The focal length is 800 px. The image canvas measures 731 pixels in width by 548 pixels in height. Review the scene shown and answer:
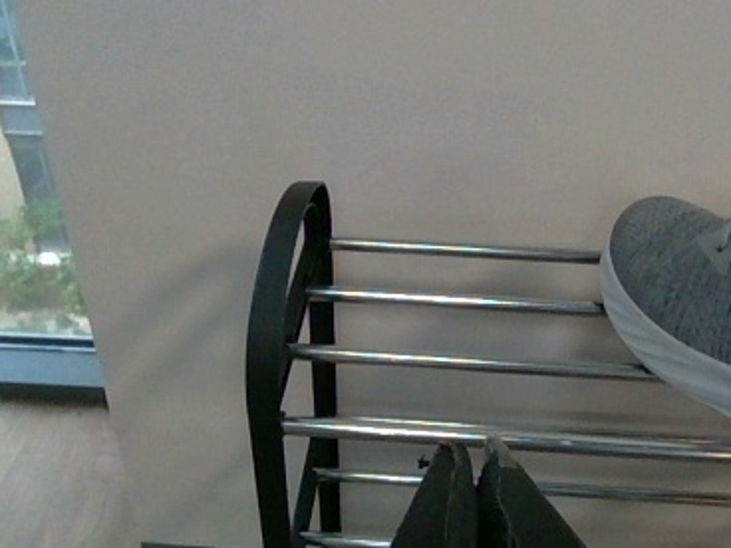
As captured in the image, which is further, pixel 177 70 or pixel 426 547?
pixel 177 70

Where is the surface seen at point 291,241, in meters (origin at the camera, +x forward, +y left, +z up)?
(0.388, 0.036, 0.016)

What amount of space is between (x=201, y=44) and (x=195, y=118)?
0.158 ft

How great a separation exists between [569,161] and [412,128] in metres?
0.10

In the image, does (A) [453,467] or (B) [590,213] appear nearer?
(A) [453,467]

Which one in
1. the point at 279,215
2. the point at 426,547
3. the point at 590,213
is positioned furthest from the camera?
the point at 590,213

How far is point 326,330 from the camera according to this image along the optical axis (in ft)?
1.70

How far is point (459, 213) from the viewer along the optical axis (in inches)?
21.03

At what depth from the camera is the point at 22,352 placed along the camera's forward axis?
1.17m

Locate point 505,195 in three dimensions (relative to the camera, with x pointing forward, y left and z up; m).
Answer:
(0.524, -0.093, 0.052)

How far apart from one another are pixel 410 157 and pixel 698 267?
20.6 cm

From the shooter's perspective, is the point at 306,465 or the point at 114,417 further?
the point at 114,417

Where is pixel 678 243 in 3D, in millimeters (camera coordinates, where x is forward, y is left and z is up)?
(399, -160, 16)

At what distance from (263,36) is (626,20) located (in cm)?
21.6

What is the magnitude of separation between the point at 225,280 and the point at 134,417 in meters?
0.17

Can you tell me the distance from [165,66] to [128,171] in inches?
3.18

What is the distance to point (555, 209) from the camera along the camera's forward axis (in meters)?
0.53

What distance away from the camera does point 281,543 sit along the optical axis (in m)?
0.41

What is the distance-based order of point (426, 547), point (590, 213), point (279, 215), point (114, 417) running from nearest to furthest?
point (426, 547)
point (279, 215)
point (590, 213)
point (114, 417)

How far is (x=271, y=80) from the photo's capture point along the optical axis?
501 mm

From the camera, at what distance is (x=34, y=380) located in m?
1.12

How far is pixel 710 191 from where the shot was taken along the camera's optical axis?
509 millimetres

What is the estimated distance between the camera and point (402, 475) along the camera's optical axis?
0.62 m
